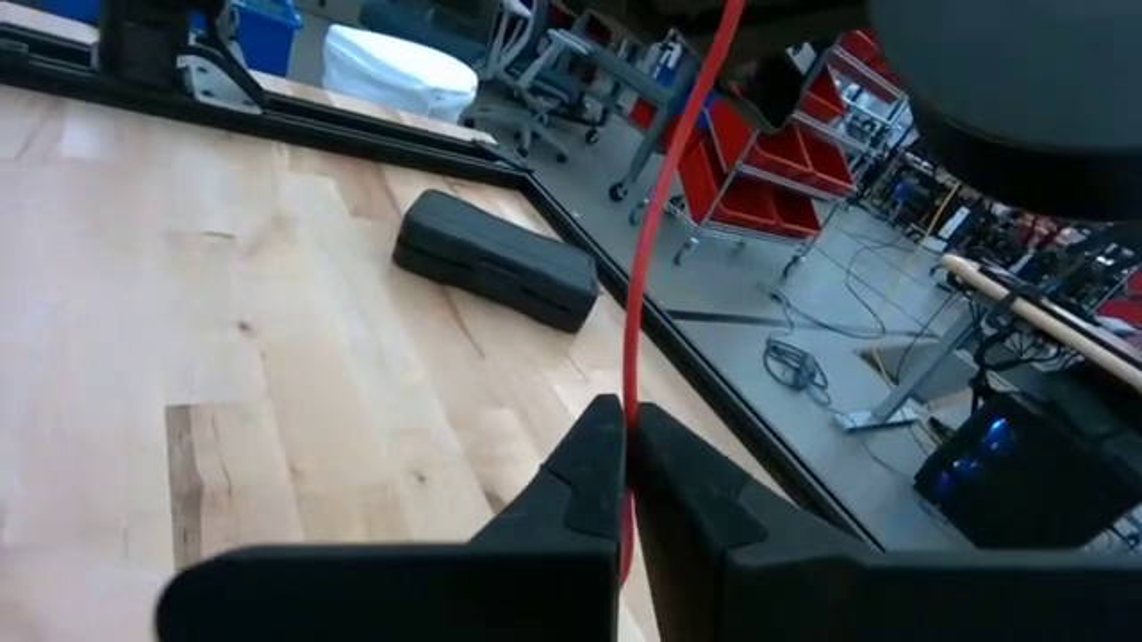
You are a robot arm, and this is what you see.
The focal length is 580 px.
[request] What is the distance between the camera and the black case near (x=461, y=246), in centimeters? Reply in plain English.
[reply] Seen from the camera, the black case near (x=461, y=246) lies at a depth of 42.6 centimeters.
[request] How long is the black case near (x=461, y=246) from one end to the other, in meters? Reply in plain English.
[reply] The longest visible dimension of the black case near (x=461, y=246) is 0.152 meters.
